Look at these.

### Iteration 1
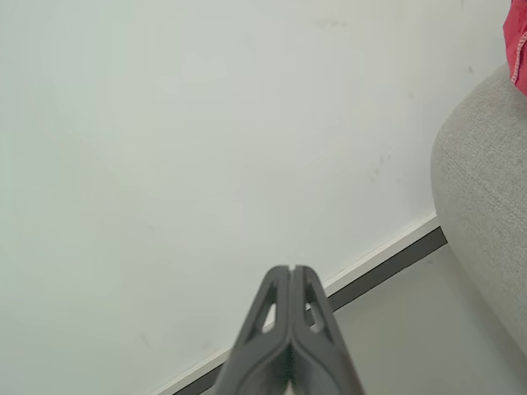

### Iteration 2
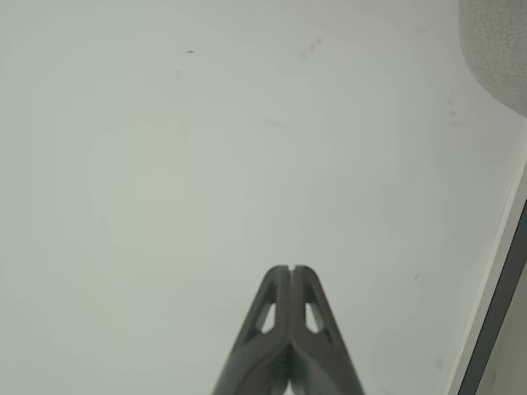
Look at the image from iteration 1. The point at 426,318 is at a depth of 0.67 m.
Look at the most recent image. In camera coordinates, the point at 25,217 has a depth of 0.68 m.
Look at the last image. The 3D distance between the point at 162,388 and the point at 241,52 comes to 0.63 m.
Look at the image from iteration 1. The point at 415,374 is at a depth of 0.61 m.
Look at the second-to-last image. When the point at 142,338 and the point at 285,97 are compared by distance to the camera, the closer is the point at 285,97.
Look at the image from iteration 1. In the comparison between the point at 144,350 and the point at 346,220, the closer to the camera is the point at 346,220.
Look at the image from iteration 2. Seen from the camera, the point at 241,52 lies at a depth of 0.61 m.
